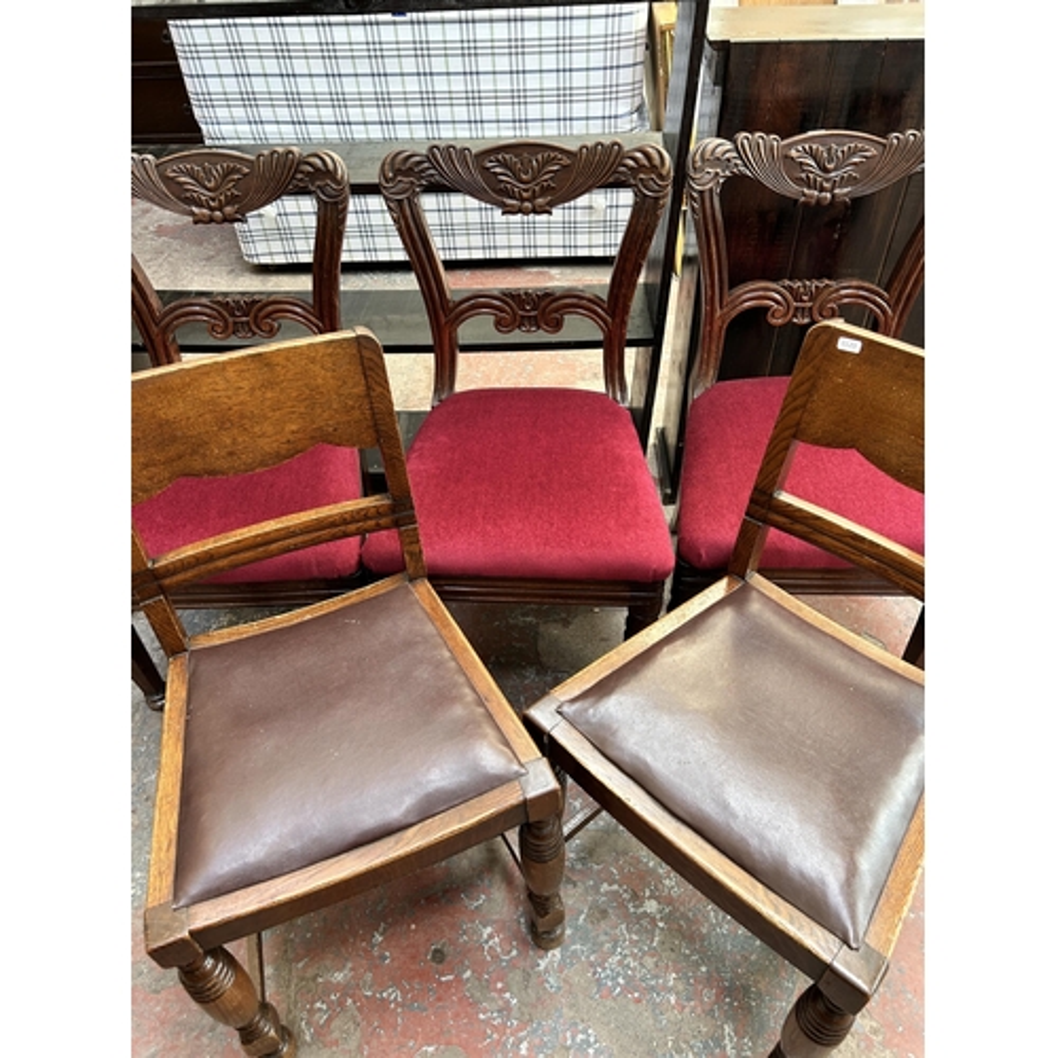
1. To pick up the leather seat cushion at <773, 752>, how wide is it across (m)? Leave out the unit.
0.377
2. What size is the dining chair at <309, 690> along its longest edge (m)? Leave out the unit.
0.845
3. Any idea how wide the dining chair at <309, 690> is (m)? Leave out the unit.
0.392
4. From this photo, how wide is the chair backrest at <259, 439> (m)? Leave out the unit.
0.373
